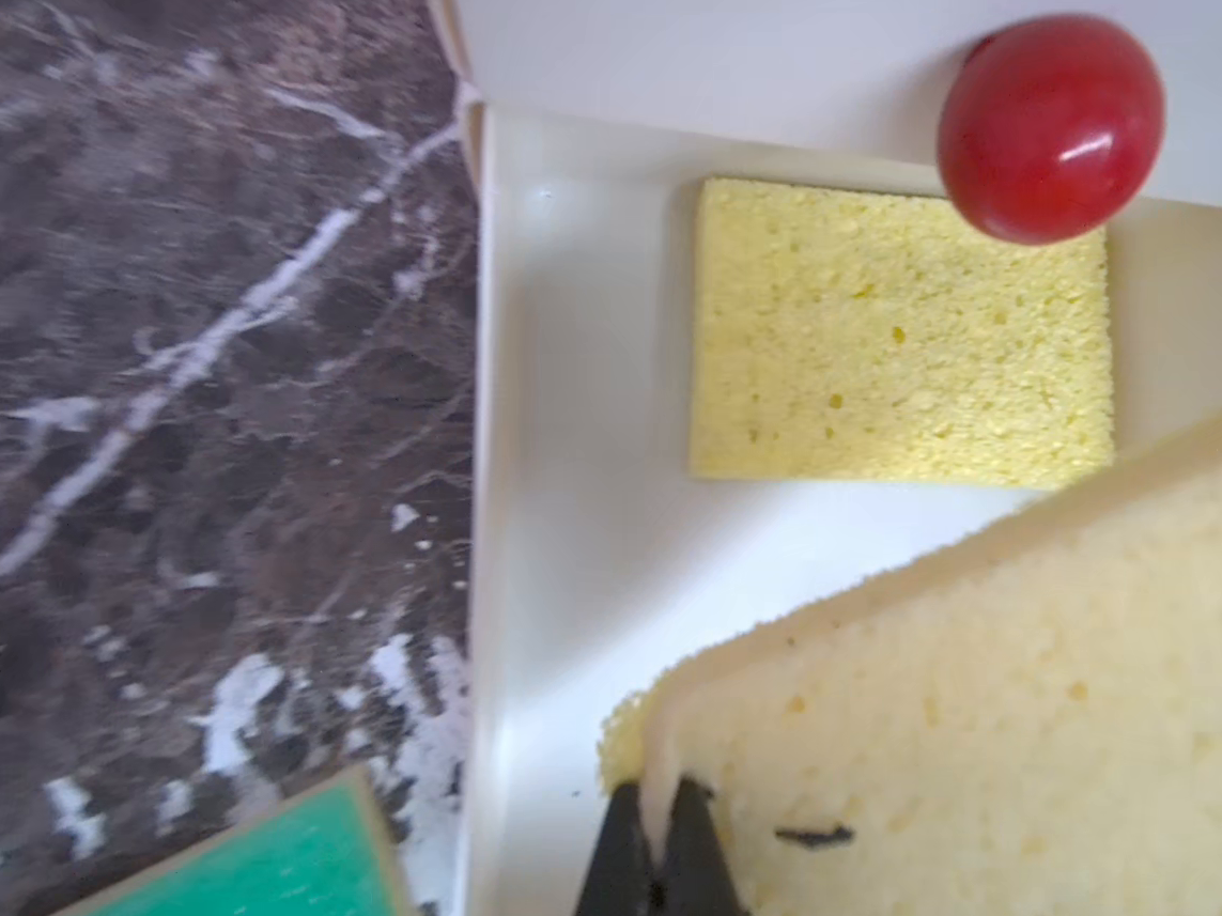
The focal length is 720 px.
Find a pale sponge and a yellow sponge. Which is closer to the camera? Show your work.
Pale sponge: at (1145, 781), depth ≈ 8.5 cm
Yellow sponge: at (903, 350), depth ≈ 20.0 cm
Depths: 8.5 < 20.0
Closer: pale sponge
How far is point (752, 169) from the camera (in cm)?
19.8
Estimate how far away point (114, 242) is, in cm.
19.9
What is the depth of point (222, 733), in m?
0.19
